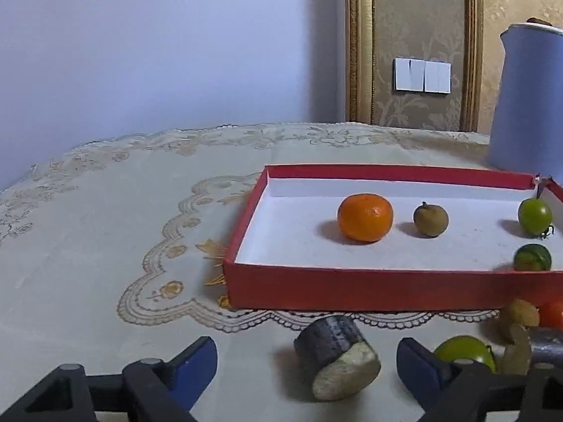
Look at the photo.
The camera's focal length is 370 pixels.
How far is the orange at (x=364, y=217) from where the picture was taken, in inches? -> 11.1
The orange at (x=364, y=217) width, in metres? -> 0.045
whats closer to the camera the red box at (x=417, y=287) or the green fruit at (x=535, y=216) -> red box
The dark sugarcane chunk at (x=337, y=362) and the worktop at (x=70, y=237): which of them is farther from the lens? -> worktop
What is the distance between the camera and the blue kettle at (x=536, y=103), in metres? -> 0.406
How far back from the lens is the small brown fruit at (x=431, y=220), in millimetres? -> 293
